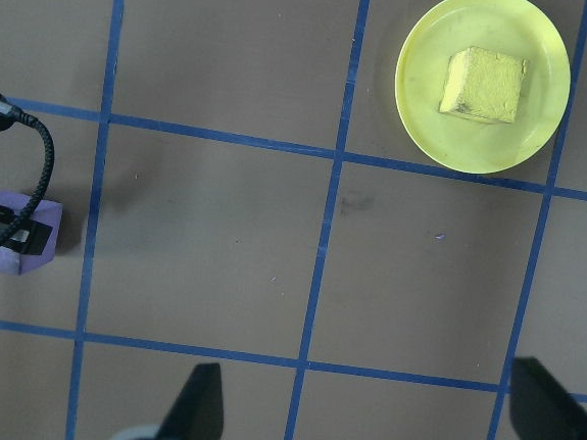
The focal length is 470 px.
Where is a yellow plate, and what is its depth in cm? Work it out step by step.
Location: (493, 20)
Edge pixels: (395, 81), (569, 81)
Apparent size = 569 - 395 = 174 px
True size ≈ 18.4 cm
Depth = focal length × true size / apparent size = 470 × 18.4 / 174 = 49.7 cm
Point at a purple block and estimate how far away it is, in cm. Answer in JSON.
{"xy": [12, 263], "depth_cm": 43.2}
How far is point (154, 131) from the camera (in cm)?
49.2
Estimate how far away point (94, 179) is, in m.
0.496
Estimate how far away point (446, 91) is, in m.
0.486
